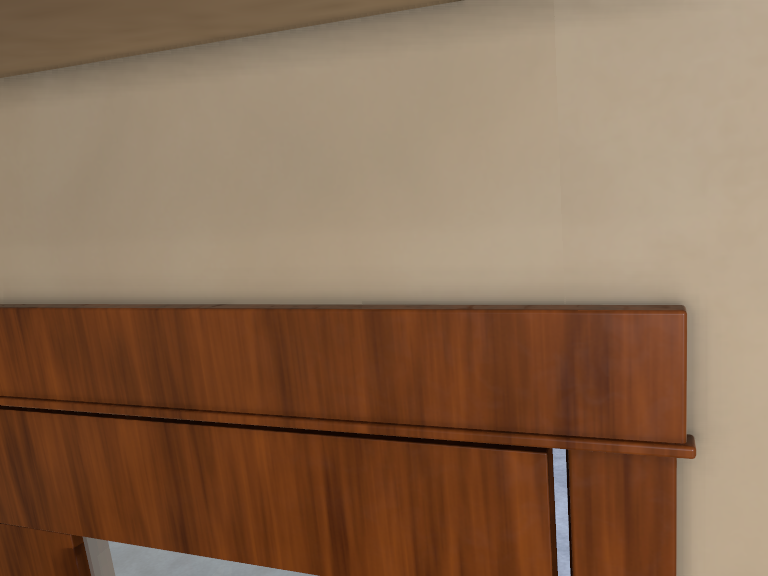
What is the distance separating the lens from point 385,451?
742 mm

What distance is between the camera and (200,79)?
73.5cm

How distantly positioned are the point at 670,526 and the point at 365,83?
20.77 inches

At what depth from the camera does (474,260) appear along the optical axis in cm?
67.5

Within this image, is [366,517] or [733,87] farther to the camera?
[366,517]

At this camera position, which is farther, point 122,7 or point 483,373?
point 483,373

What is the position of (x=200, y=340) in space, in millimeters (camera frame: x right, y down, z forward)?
(-217, 62, 792)

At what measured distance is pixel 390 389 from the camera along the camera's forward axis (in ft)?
2.356

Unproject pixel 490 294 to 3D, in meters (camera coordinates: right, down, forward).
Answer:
(0.108, 0.007, 0.678)

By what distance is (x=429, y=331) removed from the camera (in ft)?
2.249

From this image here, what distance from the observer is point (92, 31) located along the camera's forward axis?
1.946ft

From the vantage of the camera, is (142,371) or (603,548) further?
(142,371)

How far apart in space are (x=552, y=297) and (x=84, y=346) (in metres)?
0.590

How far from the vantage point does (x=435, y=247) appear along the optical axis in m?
0.686

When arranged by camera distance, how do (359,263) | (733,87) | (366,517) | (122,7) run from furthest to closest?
(366,517), (359,263), (733,87), (122,7)

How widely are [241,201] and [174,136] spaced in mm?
109

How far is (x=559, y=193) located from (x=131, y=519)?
27.87 inches

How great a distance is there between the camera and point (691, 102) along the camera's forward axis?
1.881 feet

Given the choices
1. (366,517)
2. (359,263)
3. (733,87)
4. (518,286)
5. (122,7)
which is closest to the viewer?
(122,7)

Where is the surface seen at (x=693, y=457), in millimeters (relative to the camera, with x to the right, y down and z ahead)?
(284, 156, 616)

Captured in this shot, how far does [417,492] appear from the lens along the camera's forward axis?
74.0 cm

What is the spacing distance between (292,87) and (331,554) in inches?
21.27

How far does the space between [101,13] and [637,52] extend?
0.443m
